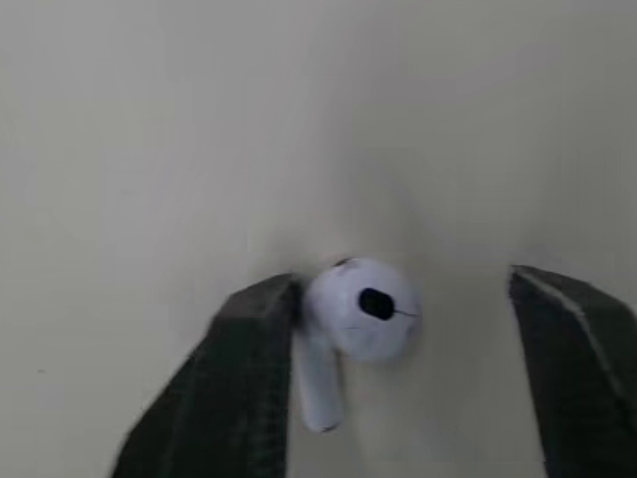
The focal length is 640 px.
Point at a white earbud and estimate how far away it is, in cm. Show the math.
Location: (361, 311)
Endpoints: (298, 383), (396, 272)
Span in the image = sqrt((396 - 298)^2 + (383 - 272)^2) = 148 px
Real span: about 2.4 cm
Depth = focal length * real span / span in the image = 640 * 2.4 / 148 = 10.4 cm
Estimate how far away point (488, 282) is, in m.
0.104
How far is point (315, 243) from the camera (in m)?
0.103
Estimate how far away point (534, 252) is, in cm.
10.3
